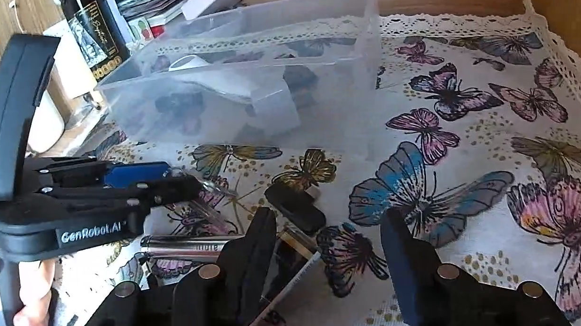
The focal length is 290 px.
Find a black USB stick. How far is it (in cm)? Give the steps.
Pixel: (296, 206)
Opposite edges: (286, 218), (308, 193)
Apparent span = √((308 − 286)² + (218 − 193)²) = 33 px
Actual span ≈ 2.1 cm
Depth = focal length × actual span / apparent span = 290 × 2.1 / 33 = 18.5 cm
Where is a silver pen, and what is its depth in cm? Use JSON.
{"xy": [188, 246], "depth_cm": 14.9}
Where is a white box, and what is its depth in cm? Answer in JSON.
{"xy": [207, 1], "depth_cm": 36.4}
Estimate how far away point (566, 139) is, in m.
0.175
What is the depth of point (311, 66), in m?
0.158
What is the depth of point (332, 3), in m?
0.279
